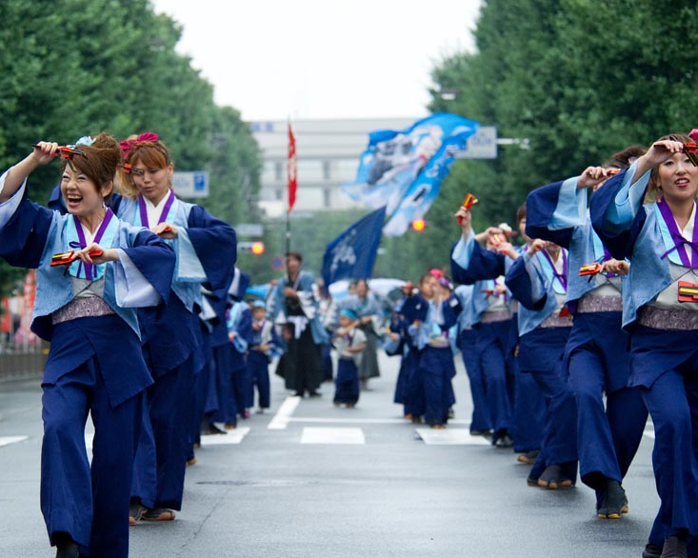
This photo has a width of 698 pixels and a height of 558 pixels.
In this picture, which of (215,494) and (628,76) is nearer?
(215,494)

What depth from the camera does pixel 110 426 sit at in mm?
7622

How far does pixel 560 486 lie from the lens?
1133 cm

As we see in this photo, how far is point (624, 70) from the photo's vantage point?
3030 cm

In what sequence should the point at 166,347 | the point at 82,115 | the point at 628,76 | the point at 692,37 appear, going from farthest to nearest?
1. the point at 82,115
2. the point at 628,76
3. the point at 692,37
4. the point at 166,347

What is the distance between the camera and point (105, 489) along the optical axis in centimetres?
754

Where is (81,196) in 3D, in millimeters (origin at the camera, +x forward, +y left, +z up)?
(7640, 1147, 353)

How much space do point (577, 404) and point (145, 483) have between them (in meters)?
2.36

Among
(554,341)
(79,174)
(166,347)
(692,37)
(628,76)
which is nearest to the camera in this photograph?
(79,174)

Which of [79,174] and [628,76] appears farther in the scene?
[628,76]

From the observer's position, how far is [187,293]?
385 inches

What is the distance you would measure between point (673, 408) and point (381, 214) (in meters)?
18.1

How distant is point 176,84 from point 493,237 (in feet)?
179

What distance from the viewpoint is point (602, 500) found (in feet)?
31.2

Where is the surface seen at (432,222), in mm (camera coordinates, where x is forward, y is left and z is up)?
(69321, -3267, 2209)

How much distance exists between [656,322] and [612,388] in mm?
1944

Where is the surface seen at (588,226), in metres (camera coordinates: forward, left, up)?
(9.53, -1.28, 0.28)

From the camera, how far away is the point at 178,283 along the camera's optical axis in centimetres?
966

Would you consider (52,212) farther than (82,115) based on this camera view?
No

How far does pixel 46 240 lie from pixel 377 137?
19.6 metres

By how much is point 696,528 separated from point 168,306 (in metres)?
3.40

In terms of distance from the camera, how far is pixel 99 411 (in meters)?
7.61

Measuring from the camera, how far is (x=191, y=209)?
9651mm
